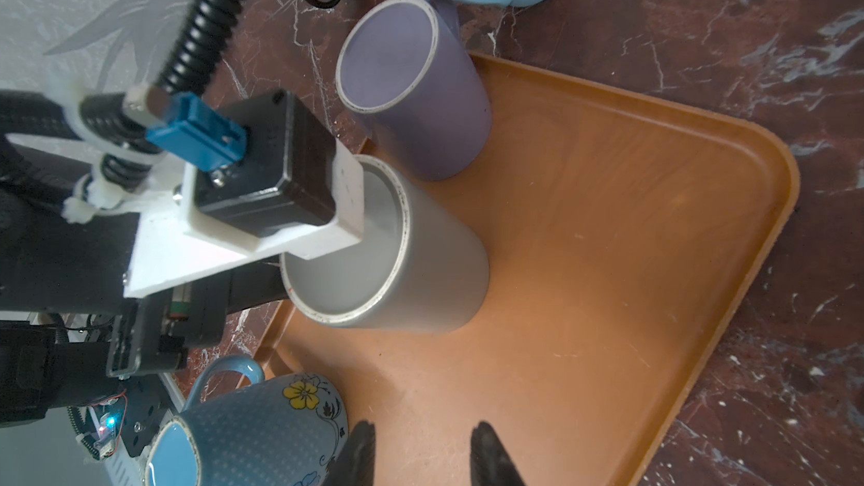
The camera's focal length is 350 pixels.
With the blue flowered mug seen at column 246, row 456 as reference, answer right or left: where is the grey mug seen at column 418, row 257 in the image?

right

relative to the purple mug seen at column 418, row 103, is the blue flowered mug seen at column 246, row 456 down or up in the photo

down

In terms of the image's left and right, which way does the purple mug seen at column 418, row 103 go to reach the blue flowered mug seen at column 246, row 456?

left

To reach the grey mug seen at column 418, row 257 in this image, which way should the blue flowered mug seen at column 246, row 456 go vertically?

up

